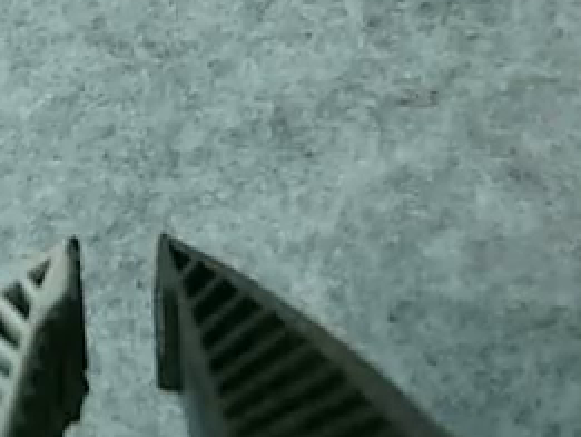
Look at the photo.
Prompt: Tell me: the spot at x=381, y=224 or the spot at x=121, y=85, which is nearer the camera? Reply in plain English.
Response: Depth-wise, of the spot at x=381, y=224 and the spot at x=121, y=85, the nearer is the spot at x=381, y=224.

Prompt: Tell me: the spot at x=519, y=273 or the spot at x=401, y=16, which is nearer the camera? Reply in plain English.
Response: Depth-wise, of the spot at x=519, y=273 and the spot at x=401, y=16, the nearer is the spot at x=519, y=273.

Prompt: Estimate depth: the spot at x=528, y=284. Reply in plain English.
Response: Looking through the camera, the spot at x=528, y=284 is about 20.3 cm away.

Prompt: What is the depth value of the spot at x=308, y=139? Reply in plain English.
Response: The distance between the camera and the spot at x=308, y=139 comes out to 22.9 cm.

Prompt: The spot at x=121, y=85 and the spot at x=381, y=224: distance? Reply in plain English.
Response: Measured in 3D, the distance from the spot at x=121, y=85 to the spot at x=381, y=224 is 7.8 cm.

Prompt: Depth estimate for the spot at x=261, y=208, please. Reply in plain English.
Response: Along the camera's viewing axis, the spot at x=261, y=208 is 22.2 cm out.

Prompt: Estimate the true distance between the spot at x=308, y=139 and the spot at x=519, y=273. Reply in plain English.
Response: Measured in 3D, the distance from the spot at x=308, y=139 to the spot at x=519, y=273 is 5.5 cm.

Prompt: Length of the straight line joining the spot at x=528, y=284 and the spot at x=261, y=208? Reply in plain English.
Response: Taking depth into account, the spot at x=528, y=284 and the spot at x=261, y=208 are 5.7 cm apart.

